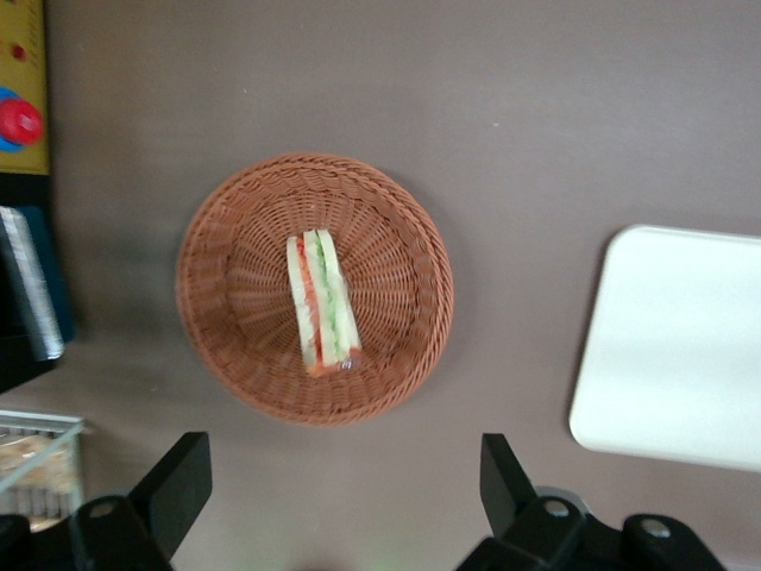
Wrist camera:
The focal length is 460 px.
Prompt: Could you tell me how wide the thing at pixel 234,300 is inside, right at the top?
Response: 272 millimeters

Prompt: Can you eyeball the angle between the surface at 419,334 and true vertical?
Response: 32°

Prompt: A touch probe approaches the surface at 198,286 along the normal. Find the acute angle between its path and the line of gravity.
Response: 58°

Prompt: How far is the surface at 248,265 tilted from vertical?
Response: 86°

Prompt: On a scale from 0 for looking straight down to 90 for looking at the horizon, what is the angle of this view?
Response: 14°

